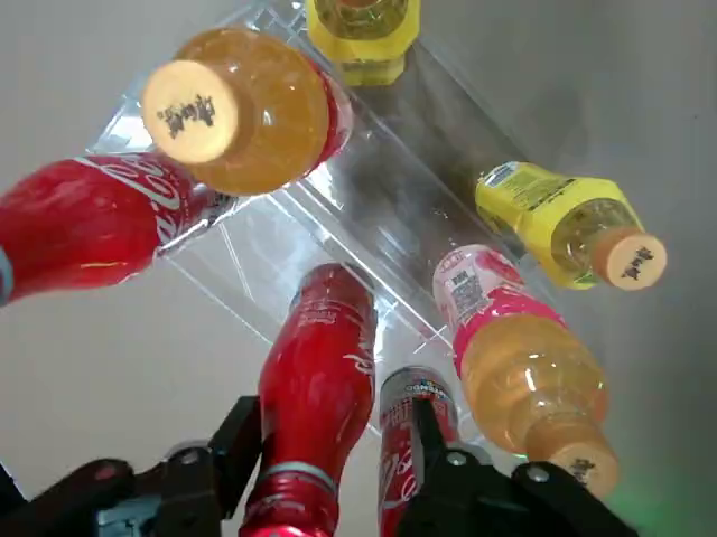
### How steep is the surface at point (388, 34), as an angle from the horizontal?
62 degrees

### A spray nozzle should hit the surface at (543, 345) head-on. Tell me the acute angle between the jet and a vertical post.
71 degrees

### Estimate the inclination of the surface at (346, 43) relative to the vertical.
26 degrees

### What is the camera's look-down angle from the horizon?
72 degrees

